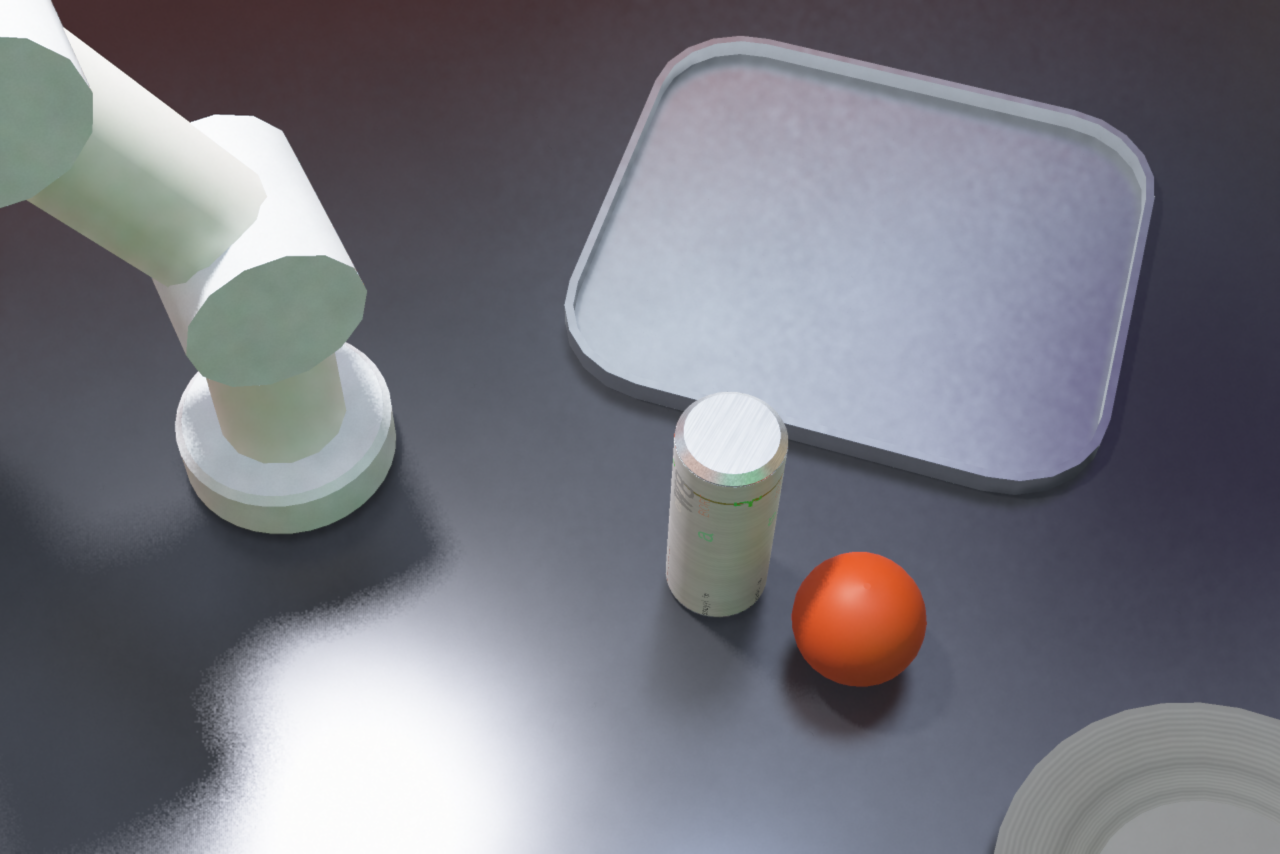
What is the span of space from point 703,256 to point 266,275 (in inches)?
13.32

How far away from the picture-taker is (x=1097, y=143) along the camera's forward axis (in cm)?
112.9

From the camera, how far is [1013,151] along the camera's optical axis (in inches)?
44.24

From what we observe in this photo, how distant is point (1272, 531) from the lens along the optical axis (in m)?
0.975

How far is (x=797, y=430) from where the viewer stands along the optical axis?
3.258ft

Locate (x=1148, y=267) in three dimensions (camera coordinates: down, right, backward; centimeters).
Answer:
(-9.5, 30.2, -107.7)

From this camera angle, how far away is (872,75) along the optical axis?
115.1 cm

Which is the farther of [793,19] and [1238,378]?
[793,19]

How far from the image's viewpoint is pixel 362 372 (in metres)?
0.979

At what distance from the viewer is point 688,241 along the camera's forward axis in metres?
1.077

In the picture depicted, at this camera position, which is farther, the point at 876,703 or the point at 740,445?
the point at 876,703

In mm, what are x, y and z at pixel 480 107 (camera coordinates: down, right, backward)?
(-201, -100, -1139)

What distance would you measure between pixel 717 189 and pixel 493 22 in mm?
203

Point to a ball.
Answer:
(859, 619)

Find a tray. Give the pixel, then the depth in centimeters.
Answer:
(870, 262), 107.1 centimeters

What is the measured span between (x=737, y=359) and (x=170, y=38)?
0.439m

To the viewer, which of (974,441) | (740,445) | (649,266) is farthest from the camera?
(649,266)

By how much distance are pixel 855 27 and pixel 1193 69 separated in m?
0.219

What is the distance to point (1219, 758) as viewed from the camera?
88.8cm
